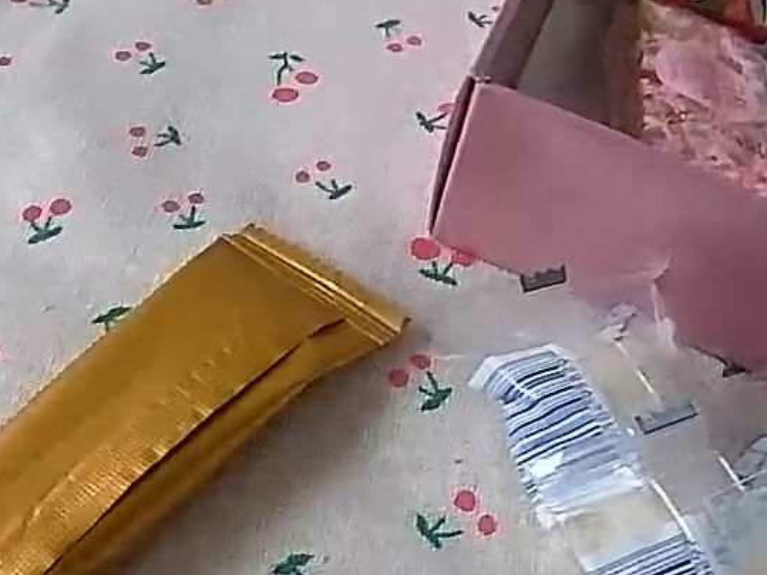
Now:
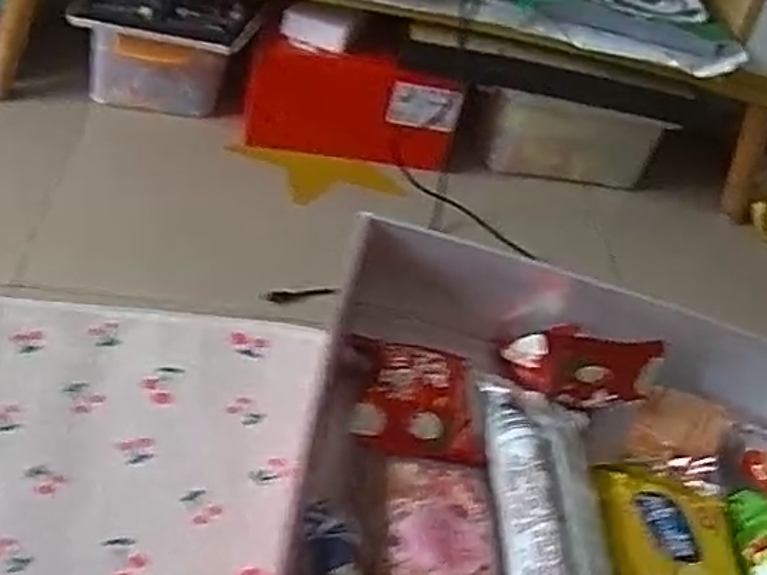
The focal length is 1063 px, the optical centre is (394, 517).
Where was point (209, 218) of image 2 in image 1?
out of view
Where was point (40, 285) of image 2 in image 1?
out of view
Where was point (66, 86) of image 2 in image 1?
out of view
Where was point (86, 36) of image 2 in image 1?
out of view
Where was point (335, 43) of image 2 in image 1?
out of view
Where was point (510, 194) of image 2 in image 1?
out of view
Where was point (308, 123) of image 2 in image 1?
out of view
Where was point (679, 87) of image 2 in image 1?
out of view
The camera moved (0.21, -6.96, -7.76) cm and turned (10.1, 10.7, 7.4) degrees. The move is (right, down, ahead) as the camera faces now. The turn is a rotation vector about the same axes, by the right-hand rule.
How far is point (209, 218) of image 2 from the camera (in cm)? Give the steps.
Match in image 1: out of view, so can't triangulate
Depth by eye ≈ 97.1 cm
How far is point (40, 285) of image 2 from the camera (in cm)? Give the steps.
Match in image 1: out of view, so can't triangulate
Depth by eye ≈ 86.3 cm
